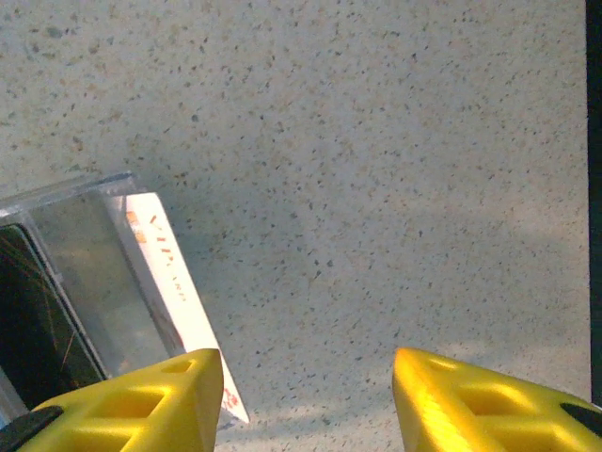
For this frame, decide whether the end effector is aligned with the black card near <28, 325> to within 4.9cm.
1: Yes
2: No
2

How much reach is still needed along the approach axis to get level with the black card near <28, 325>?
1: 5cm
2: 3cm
2

